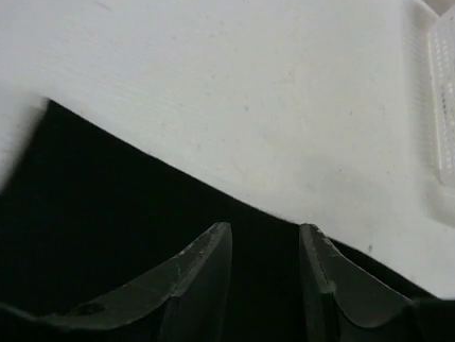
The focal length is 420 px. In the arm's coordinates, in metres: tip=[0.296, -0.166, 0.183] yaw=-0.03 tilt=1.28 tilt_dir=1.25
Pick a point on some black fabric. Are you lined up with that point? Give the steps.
Black fabric: pixel (89, 212)
Going straight down, the gripper lands at: (91, 264)
Gap right in the image ≈ -0.006 m
Gap up in the image ≈ 0.033 m
Image right, in the arm's axes = (cos(yaw), sin(yaw)) = (cos(-0.03), sin(-0.03)) = (1.000, -0.030)
Image up, in the arm's axes = (-sin(yaw), cos(yaw)) = (0.030, 1.000)
Move = gap right × image right + gap up × image up = -0.006 × (1.000, -0.030) + 0.033 × (0.030, 1.000) = (-0.005, 0.033) m
Target = tip + move = (0.296, -0.166) + (-0.005, 0.033) = (0.291, -0.133) m
Distance to move = √((-0.005)² + 0.033²) = 0.033 m
Lined up (within 0.02 m)? 0.033 ≥ 0.02, so no
